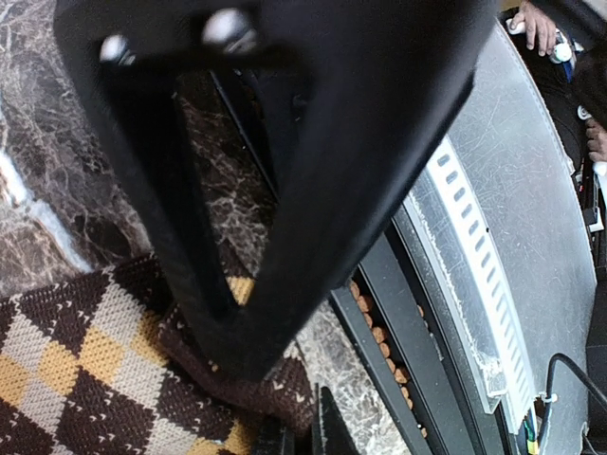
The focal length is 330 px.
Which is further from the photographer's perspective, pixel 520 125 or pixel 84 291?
pixel 520 125

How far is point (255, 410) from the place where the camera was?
0.072 metres

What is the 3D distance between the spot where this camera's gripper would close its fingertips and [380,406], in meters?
0.046

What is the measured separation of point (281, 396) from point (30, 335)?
0.219 ft

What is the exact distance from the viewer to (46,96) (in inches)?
3.09

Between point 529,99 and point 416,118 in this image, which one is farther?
point 529,99

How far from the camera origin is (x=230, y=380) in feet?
0.233

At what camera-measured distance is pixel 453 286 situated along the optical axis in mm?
151

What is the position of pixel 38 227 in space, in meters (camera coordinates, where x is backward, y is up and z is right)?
(-0.073, 0.000, -0.073)

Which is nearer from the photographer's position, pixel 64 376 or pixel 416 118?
pixel 416 118

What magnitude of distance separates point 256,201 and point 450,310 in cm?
11.3

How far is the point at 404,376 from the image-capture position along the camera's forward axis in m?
0.133

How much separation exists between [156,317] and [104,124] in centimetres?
5.1

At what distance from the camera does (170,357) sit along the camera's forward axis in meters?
0.075

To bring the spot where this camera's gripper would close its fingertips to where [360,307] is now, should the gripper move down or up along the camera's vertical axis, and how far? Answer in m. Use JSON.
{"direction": "up", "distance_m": 0.021}

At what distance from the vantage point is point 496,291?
175mm

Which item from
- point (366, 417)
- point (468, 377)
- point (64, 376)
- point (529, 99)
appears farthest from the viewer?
point (529, 99)

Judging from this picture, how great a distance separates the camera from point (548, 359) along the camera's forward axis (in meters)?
0.215

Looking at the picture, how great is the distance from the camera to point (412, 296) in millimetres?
139

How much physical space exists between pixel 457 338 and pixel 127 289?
0.509 feet

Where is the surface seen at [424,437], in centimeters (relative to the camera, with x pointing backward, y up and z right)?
(-13.2, -10.5, 6.5)

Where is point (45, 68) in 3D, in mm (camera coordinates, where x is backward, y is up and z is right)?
(-79, 55, -85)

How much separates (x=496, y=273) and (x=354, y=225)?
190 mm

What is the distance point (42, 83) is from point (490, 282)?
23.9 cm

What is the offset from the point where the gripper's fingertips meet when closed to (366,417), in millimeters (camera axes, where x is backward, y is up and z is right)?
(-21, -22, 26)

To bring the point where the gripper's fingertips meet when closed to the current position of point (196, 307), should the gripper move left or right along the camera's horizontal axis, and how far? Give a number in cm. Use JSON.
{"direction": "left", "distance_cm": 2.1}

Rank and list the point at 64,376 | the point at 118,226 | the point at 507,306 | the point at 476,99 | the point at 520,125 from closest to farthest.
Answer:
1. the point at 64,376
2. the point at 118,226
3. the point at 507,306
4. the point at 476,99
5. the point at 520,125
